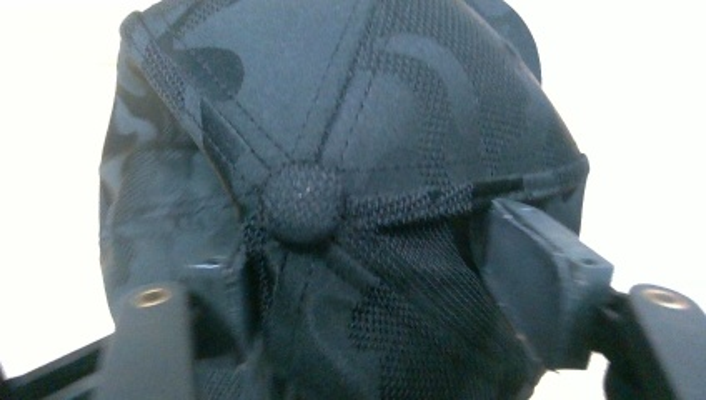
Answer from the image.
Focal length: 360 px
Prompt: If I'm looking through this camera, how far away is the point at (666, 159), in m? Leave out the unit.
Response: 0.206

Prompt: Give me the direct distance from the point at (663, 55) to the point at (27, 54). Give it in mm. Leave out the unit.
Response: 375

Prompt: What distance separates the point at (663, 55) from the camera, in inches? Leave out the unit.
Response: 8.5

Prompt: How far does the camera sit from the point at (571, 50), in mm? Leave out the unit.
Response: 216

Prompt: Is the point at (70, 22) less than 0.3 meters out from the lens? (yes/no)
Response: yes

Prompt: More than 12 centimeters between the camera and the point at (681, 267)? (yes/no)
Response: yes

